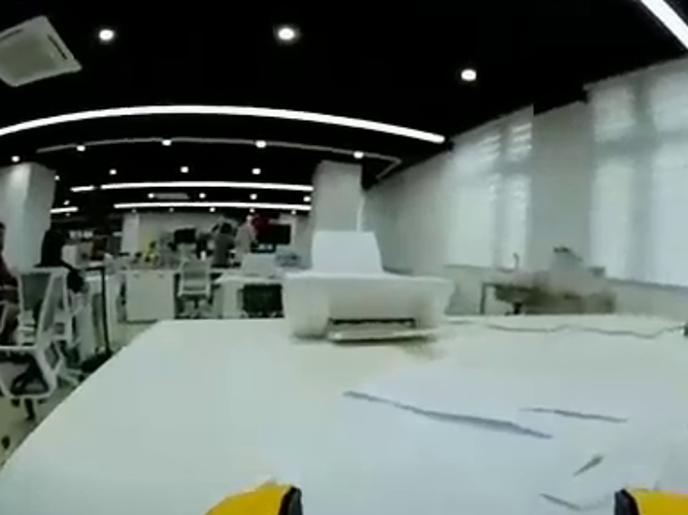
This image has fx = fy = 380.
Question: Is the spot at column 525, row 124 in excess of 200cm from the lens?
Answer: Yes.

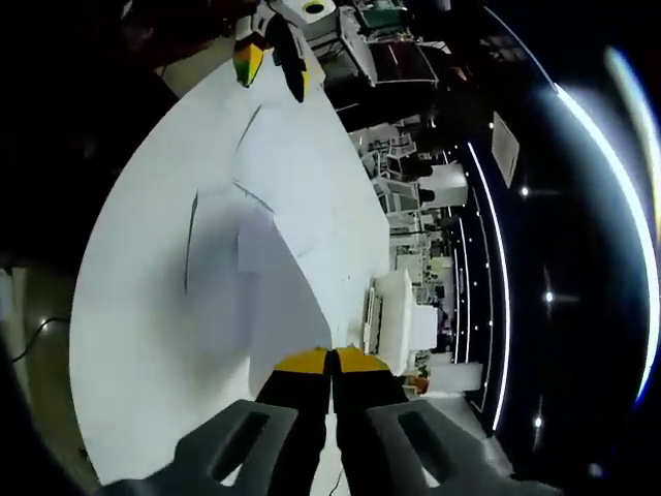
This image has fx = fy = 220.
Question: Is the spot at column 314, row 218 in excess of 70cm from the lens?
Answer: No.

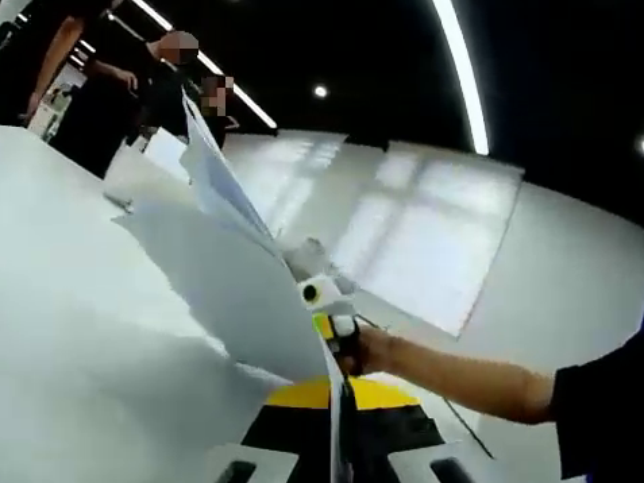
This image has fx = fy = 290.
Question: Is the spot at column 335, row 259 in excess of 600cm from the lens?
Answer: No.

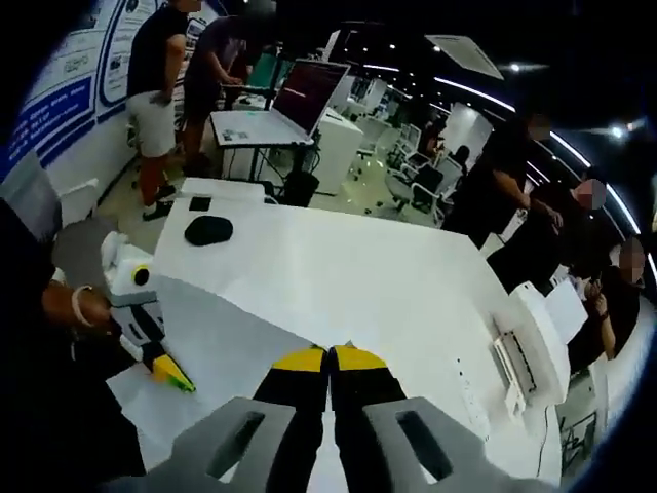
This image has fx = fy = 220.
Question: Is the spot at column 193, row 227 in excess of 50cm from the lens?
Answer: No.

